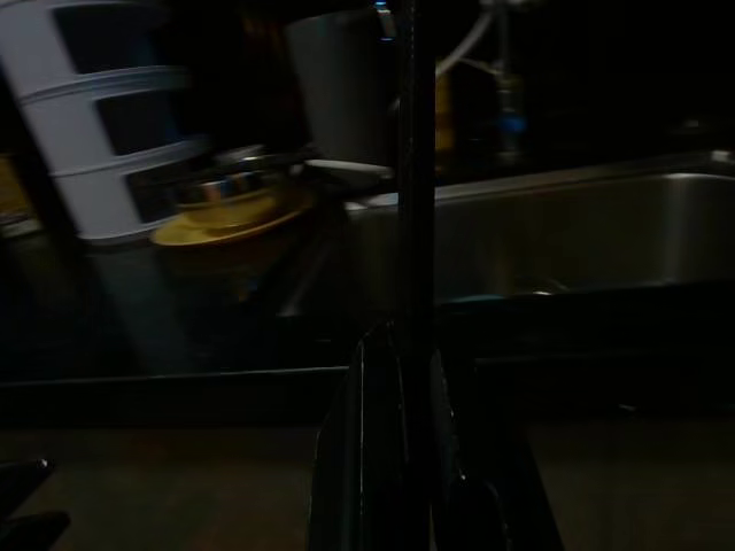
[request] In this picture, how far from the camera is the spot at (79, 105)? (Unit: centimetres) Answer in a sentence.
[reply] The distance from the camera to the spot at (79, 105) is 60.0 centimetres.
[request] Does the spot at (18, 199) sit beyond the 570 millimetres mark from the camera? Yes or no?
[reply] yes
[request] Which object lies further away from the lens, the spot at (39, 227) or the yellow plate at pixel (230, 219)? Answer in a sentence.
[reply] Between the spot at (39, 227) and the yellow plate at pixel (230, 219), the greater distance from the camera belongs to the spot at (39, 227).
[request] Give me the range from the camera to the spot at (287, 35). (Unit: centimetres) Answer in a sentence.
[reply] The distance between the lens and the spot at (287, 35) is 63.7 centimetres.
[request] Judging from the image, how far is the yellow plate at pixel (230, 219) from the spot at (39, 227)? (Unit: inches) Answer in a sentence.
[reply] The actual distance between the yellow plate at pixel (230, 219) and the spot at (39, 227) is close to 21.9 inches.
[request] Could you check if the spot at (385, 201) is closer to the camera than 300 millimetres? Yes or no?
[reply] no
